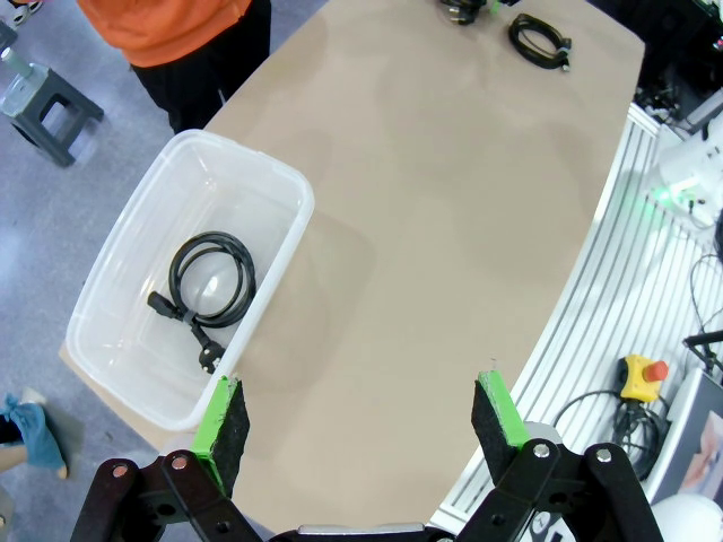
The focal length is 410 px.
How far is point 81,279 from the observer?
1.45 m

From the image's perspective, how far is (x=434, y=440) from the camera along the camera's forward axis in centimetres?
51.2

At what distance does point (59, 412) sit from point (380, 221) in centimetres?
163.6

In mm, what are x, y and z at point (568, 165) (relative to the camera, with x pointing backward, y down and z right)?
(-597, -186, 343)

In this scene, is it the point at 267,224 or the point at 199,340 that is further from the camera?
the point at 267,224

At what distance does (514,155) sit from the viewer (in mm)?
596

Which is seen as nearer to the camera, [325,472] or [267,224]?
[325,472]

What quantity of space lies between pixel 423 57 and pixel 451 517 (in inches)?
31.59

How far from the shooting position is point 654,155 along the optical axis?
77.5 centimetres

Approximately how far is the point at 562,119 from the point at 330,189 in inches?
16.56

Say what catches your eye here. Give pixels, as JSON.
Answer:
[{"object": "clear bin", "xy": [306, 192]}]

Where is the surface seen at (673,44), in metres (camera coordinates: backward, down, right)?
(-1.277, -1.104, 1.478)

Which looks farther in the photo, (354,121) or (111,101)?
(111,101)

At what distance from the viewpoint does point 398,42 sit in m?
0.64

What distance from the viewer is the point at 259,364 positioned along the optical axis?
527 millimetres

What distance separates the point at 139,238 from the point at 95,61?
199.9 centimetres

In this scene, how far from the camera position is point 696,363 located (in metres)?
0.69

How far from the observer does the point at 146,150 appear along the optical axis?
5.097 ft
